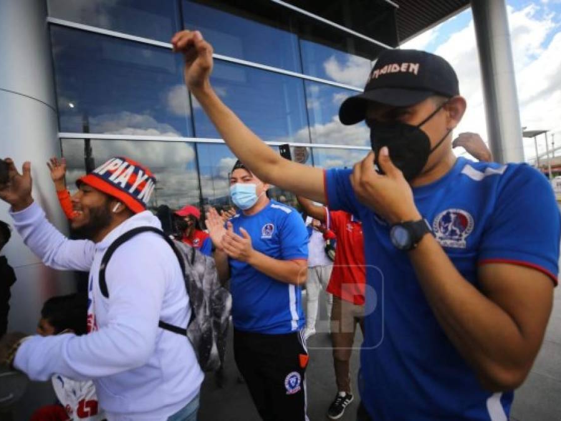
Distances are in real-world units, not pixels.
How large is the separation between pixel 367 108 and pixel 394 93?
0.69 feet

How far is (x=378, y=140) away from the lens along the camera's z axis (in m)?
1.17

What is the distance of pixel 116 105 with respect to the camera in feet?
15.9

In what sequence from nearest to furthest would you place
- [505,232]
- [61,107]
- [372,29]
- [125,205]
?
[505,232] → [125,205] → [61,107] → [372,29]

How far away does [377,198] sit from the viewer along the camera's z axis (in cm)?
93

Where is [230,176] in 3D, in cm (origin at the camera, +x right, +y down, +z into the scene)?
(-43, -30, 271)

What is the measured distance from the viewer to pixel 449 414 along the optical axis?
3.18ft

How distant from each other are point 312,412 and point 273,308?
144cm

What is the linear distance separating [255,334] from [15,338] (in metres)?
1.42

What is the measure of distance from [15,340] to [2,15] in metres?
3.19

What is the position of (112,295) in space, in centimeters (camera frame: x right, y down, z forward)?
(-72, 37, 133)

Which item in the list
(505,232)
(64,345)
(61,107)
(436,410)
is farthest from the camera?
(61,107)

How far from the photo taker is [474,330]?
77 centimetres

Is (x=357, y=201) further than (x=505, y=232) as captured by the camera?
Yes

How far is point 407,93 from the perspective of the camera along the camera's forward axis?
106 cm

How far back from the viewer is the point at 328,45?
26.3 ft

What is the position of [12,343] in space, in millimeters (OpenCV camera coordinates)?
(-1108, 550, 1280)

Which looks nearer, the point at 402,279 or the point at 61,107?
the point at 402,279

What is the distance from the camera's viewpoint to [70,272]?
3.46m

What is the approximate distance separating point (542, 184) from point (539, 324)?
1.23ft

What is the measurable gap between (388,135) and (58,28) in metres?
5.47

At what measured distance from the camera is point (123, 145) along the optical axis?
4.84 m

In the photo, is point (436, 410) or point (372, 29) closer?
point (436, 410)
